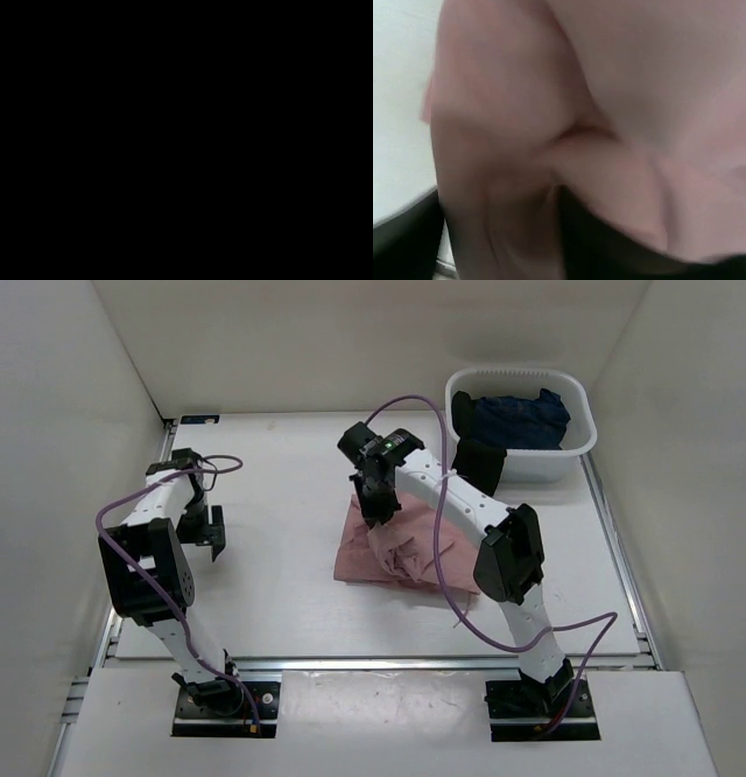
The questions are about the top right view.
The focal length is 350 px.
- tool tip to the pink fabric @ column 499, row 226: 2 centimeters
